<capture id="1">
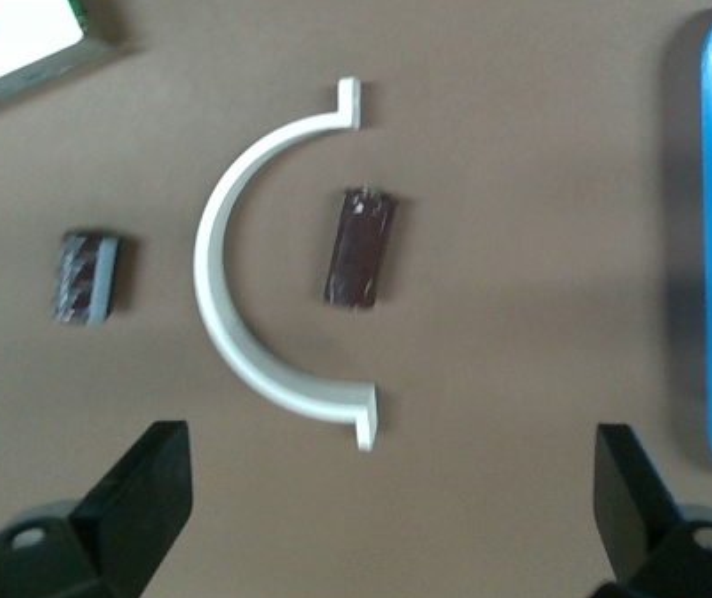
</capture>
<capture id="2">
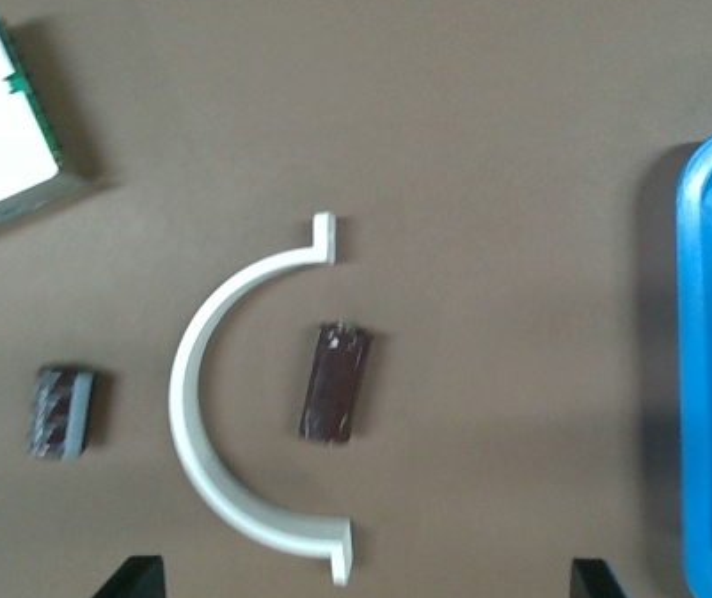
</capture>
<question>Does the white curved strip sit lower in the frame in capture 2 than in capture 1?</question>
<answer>Yes</answer>
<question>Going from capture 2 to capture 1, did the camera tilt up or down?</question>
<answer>Down</answer>
